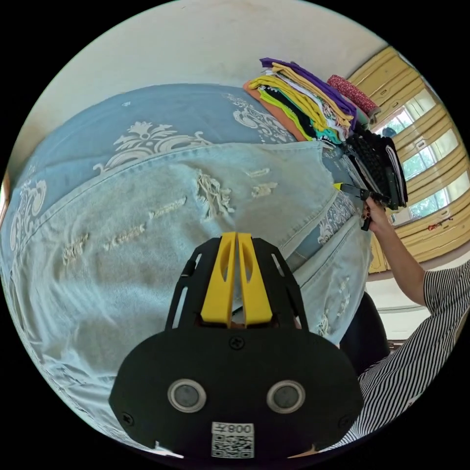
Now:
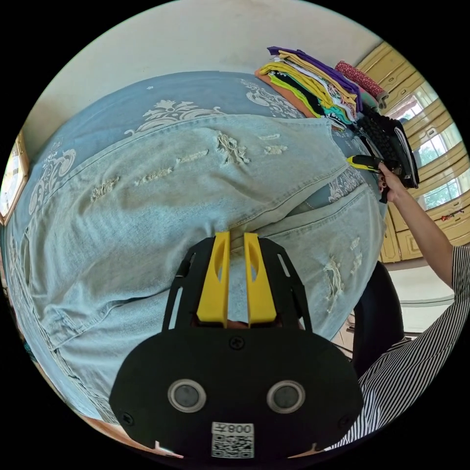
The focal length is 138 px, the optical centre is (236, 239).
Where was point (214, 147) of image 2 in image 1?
[193, 194]
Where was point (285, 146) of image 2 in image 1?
[275, 182]
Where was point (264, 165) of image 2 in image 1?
[251, 213]
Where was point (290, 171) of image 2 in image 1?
[279, 217]
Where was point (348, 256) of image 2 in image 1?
[337, 300]
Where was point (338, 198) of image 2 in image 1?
[328, 237]
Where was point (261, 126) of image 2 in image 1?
[248, 159]
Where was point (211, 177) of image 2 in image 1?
[190, 239]
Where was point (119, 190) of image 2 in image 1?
[89, 256]
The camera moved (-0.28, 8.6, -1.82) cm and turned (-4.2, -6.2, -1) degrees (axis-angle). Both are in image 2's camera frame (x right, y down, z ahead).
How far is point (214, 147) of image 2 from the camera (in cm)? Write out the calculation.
Match in image 1: (193, 194)
Lens distortion: too large to triangulate
Estimated depth ≈ 22.9 cm
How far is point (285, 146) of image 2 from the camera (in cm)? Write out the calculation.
Match in image 1: (275, 182)
Lens distortion: too large to triangulate
Estimated depth ≈ 28.3 cm
